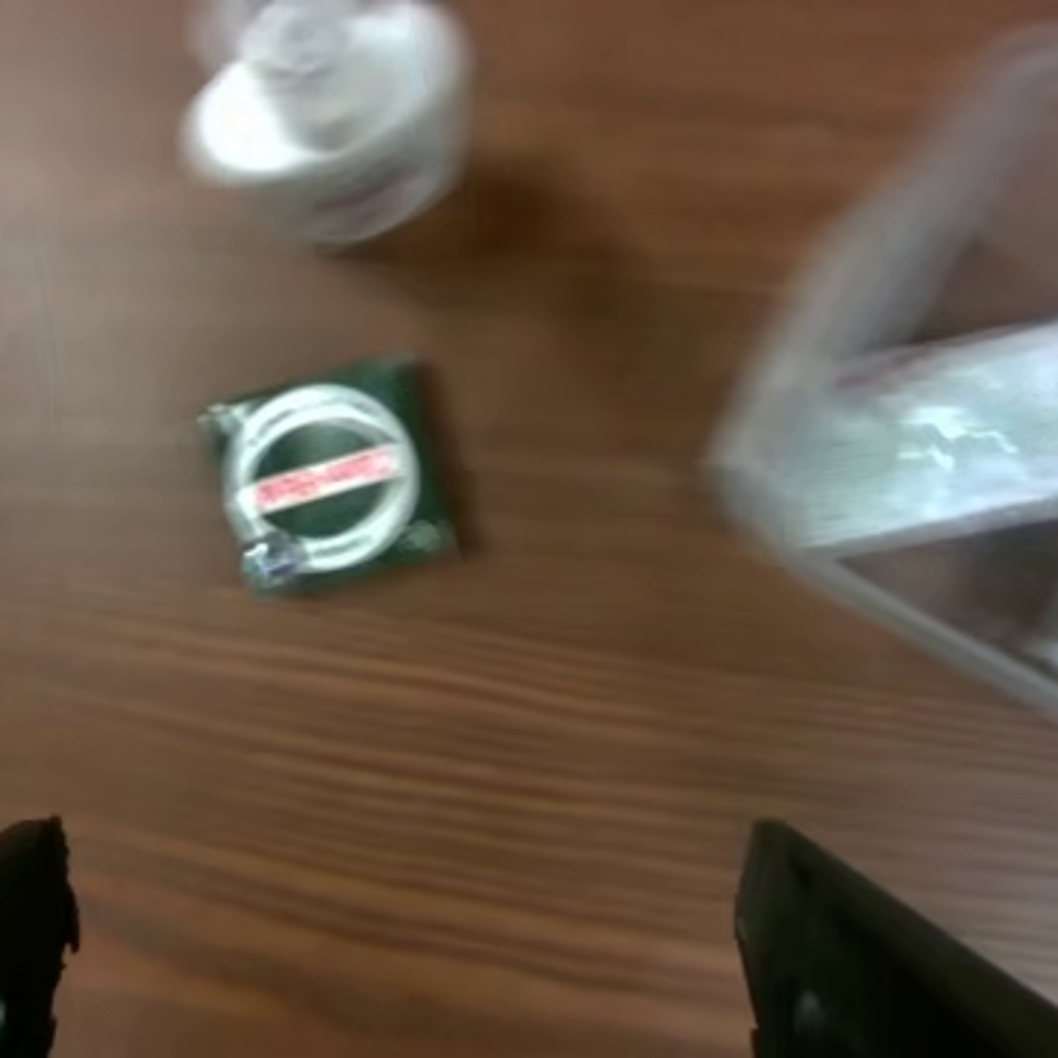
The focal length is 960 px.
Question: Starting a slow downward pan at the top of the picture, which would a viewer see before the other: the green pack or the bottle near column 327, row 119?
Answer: The bottle.

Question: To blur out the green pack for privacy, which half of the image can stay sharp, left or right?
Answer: Right.

